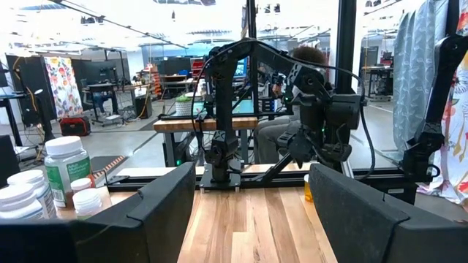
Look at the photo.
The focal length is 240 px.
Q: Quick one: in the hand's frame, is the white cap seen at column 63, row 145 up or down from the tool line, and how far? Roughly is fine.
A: The up/down move of the end effector in its own frame that lines it up with the white cap seen at column 63, row 145 is 0.10 meters down.
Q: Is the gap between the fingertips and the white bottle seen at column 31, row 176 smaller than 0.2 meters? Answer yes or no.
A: No.
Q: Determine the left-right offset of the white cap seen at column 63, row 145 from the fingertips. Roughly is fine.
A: Approximately 0.29 meters to the left.
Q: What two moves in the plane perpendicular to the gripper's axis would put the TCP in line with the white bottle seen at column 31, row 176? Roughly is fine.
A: It's 0.31 meters to the left and 0.12 meters down.
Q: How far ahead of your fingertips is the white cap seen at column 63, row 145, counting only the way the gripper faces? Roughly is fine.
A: Roughly 0.26 meters.
